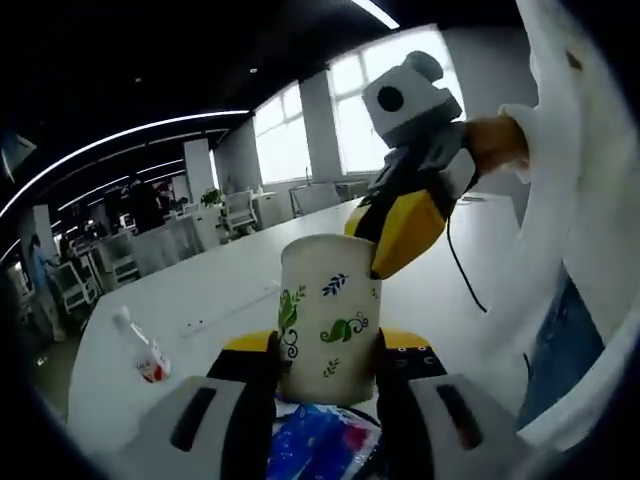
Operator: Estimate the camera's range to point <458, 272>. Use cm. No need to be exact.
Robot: It's about 45 cm away.
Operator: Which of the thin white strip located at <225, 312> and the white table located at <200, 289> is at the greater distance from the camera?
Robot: The white table, by depth.
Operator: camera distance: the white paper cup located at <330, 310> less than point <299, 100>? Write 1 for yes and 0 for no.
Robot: 1
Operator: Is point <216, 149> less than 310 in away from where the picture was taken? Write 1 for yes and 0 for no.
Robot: 1
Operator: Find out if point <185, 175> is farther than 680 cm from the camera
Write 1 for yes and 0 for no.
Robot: 0
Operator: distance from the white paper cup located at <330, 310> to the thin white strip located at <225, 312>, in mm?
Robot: They're about 451 mm apart.
